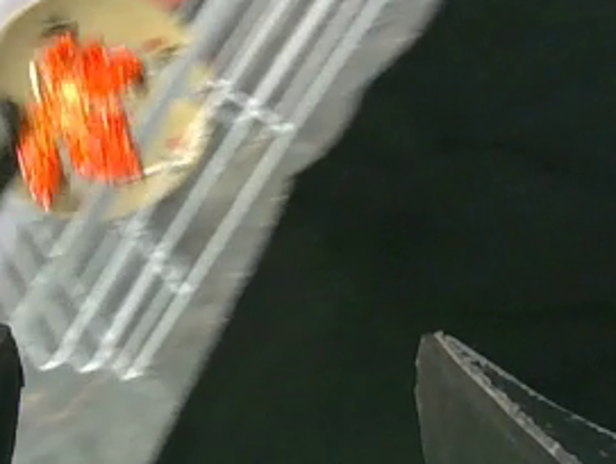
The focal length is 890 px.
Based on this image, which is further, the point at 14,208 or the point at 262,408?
the point at 14,208

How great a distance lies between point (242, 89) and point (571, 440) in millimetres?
505

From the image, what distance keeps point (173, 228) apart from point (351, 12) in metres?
0.18

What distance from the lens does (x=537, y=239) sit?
385 millimetres

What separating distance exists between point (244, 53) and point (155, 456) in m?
0.27

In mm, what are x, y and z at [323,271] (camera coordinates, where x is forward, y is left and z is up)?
(467, -7, -21)

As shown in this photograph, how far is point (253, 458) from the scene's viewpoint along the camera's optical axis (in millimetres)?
454

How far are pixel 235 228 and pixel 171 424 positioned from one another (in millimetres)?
122

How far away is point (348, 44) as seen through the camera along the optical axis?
52.8 centimetres

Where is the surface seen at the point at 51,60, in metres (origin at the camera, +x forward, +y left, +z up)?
(0.233, 0.069, 0.046)

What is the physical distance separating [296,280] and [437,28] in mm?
154

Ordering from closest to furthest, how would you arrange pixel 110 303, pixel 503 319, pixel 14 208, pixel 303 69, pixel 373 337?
pixel 503 319 → pixel 373 337 → pixel 303 69 → pixel 110 303 → pixel 14 208

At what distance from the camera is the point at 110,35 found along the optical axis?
1.827 feet

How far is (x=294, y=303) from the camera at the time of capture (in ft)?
1.55

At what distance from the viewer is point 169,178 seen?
586mm

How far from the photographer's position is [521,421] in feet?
0.34

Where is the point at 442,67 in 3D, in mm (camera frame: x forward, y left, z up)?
(464, -68, 85)

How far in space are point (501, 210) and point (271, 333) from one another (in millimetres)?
144

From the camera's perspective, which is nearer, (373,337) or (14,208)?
(373,337)

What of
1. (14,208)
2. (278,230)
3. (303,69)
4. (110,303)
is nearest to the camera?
(278,230)

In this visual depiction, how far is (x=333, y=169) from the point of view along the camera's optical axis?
48.9 cm

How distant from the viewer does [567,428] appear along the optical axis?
0.339ft

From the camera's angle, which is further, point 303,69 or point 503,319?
point 303,69
